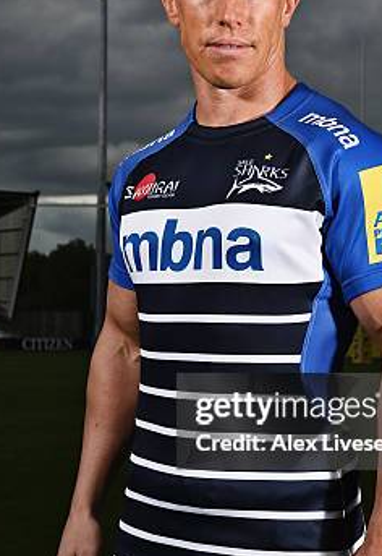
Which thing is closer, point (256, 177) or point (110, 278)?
point (256, 177)

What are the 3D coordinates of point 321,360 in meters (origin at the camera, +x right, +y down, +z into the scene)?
(0.26, 0.16, 2.21)

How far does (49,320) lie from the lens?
54.8m

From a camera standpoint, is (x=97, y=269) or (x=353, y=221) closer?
(x=353, y=221)

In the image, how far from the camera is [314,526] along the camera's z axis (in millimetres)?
2175

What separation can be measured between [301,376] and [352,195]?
37 cm

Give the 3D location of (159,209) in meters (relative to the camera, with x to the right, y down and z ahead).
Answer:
(-0.07, -0.14, 2.40)

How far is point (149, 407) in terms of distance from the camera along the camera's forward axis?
7.84ft

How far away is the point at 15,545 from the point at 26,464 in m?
4.05

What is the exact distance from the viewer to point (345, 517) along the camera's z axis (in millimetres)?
2205

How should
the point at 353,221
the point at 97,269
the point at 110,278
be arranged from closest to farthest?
the point at 353,221
the point at 110,278
the point at 97,269

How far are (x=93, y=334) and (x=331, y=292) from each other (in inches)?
1843

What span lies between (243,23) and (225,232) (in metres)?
0.43

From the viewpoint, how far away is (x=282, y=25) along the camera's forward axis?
2376mm

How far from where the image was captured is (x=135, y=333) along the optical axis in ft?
8.85

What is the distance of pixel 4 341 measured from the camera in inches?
2036

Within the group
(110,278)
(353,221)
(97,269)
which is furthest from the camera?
(97,269)

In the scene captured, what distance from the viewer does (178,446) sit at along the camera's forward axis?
2305mm

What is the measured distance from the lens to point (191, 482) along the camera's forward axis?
226 centimetres

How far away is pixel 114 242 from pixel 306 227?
68 centimetres

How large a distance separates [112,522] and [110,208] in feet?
21.2

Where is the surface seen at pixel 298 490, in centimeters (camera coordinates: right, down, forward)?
(21, 41, 219)

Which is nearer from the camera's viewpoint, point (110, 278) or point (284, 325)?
point (284, 325)
